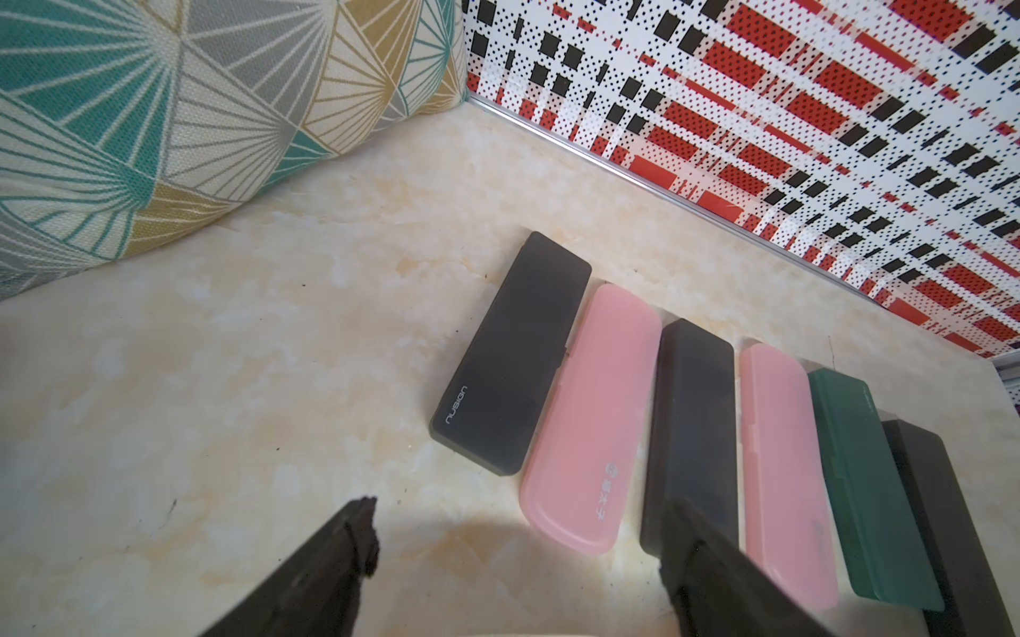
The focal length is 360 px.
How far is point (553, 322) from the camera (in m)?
0.30
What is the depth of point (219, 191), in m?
0.23
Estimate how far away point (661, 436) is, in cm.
29.5
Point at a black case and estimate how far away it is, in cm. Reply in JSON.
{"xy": [494, 396], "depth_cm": 25.7}
